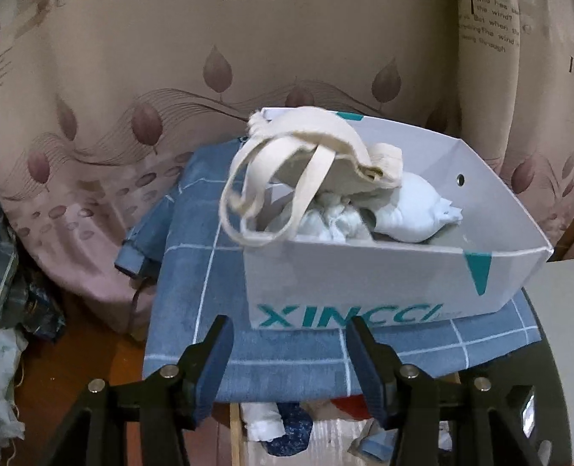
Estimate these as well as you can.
Q: Between point (x=387, y=290) and the drawer at (x=236, y=444), which is at greater depth?
A: drawer at (x=236, y=444)
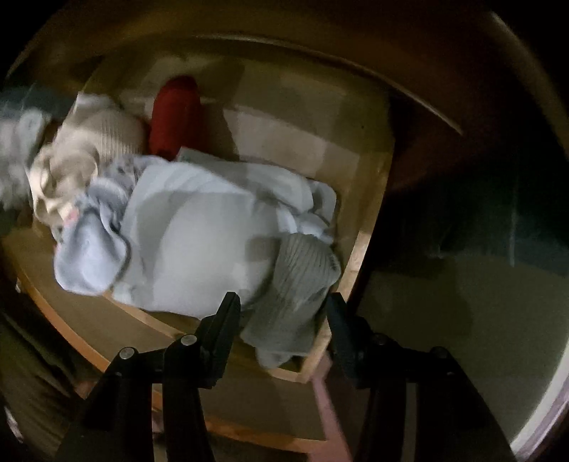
Q: Between point (x=371, y=280) and point (x=155, y=130), which is at greater depth?
A: point (x=371, y=280)
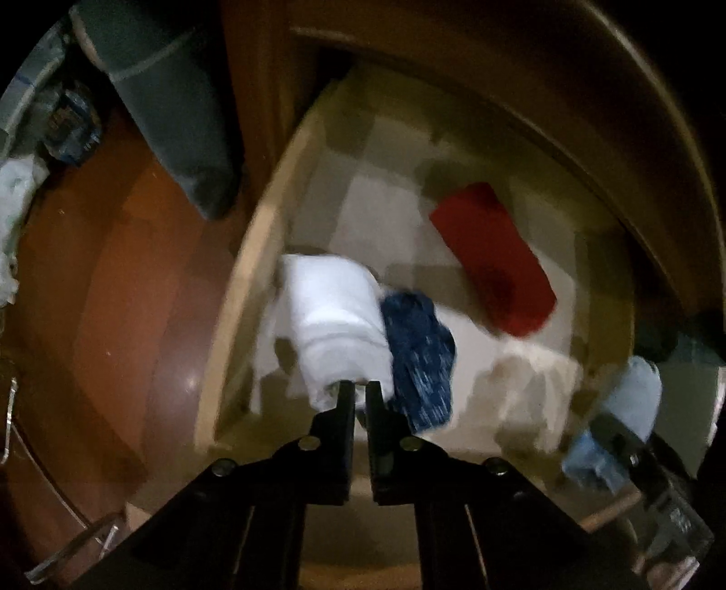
Q: Between point (x=258, y=294) and the soft white roll at (x=336, y=318), which is at greater depth?
A: point (x=258, y=294)
